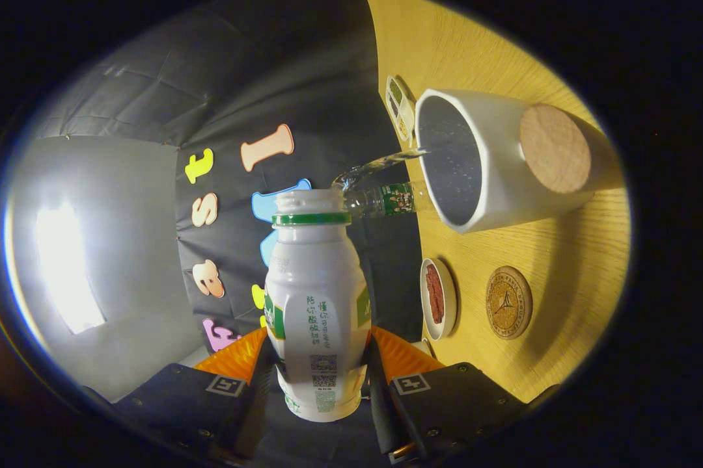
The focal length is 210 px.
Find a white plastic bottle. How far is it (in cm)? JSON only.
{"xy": [317, 305], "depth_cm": 8.8}
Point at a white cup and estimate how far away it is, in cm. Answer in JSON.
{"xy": [486, 162], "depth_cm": 5.5}
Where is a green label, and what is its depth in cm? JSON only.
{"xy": [388, 200], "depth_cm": 38.0}
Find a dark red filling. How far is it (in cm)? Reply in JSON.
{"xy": [437, 299], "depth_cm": 39.0}
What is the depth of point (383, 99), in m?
0.629
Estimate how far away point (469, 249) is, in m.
0.279
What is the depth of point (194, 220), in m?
1.024
